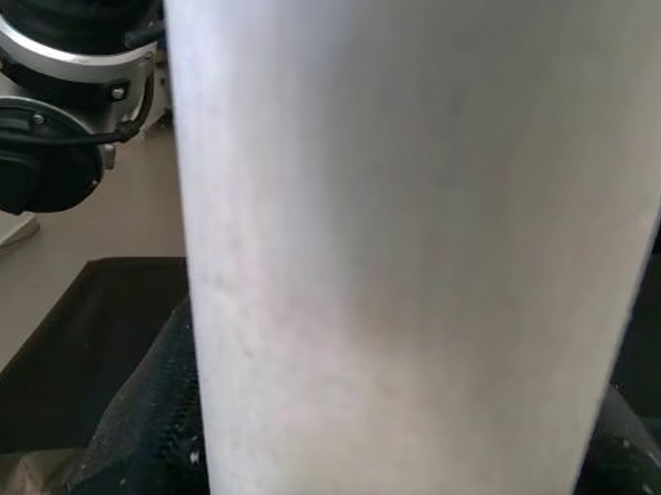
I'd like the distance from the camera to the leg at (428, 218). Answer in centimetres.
4.6 centimetres, roughly.

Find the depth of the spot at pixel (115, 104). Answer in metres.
0.269 metres.

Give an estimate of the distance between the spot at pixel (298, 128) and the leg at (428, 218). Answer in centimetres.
Approximately 1.3 centimetres.

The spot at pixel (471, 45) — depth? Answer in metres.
The camera is 0.040 metres from the spot at pixel (471, 45).

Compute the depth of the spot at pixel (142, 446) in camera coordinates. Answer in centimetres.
The spot at pixel (142, 446) sits about 5.9 centimetres away.

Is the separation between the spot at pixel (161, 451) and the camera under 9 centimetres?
yes

